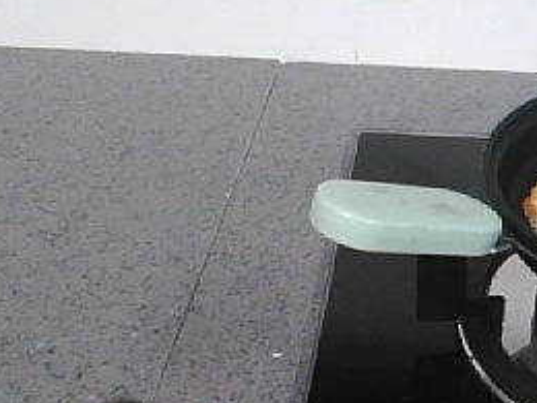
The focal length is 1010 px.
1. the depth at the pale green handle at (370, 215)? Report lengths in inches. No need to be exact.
12 inches
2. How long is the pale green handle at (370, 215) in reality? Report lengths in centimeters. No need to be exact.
6 centimeters
